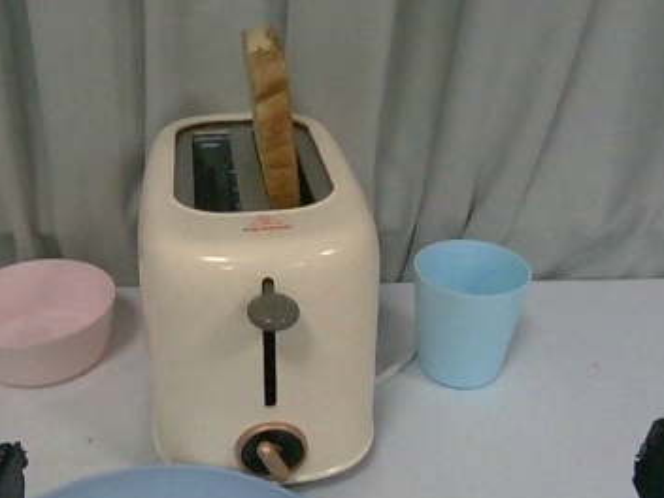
The toaster seen at (259, 289) lies ahead of the gripper tips, along the gripper axis, by 0.235 m.
